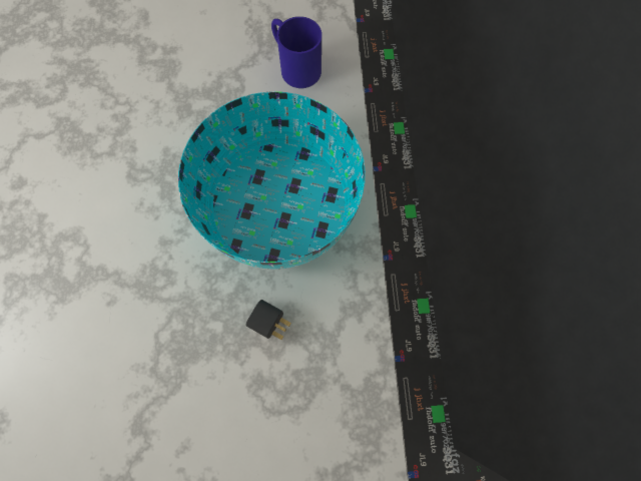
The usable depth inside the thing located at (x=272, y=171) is 11.3 centimeters.
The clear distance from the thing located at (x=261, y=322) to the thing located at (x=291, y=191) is 4.5 centimeters.
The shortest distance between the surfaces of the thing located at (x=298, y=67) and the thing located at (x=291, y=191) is 9.2 centimeters.
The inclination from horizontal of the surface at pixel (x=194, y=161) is 83 degrees.
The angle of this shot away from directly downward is 17 degrees.
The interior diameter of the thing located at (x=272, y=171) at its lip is 25.5 centimeters.
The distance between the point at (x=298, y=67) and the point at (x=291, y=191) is 20.7 centimeters.
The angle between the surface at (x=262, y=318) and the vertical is 90 degrees.
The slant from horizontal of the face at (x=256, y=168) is 0 degrees.
